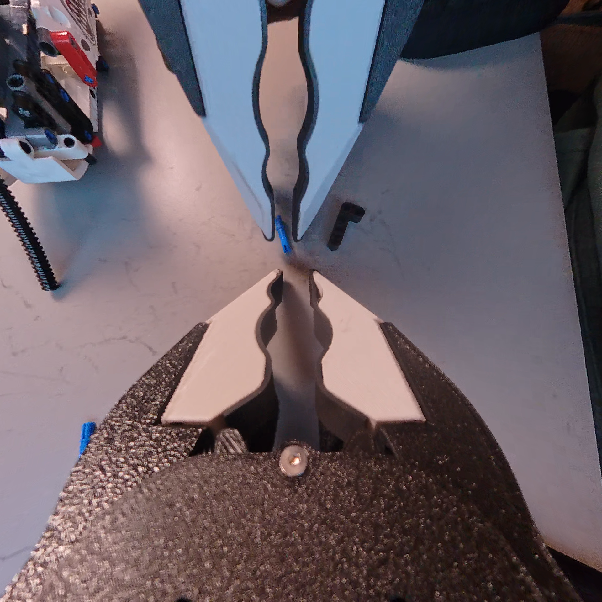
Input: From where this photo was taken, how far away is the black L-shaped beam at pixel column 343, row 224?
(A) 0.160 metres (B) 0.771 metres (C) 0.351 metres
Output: A
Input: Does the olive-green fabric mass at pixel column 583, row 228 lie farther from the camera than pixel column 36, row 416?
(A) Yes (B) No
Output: A
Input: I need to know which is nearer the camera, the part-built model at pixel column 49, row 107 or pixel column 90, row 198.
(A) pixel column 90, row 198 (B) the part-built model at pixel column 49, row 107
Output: B
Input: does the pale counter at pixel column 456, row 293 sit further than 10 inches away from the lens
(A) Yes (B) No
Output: B
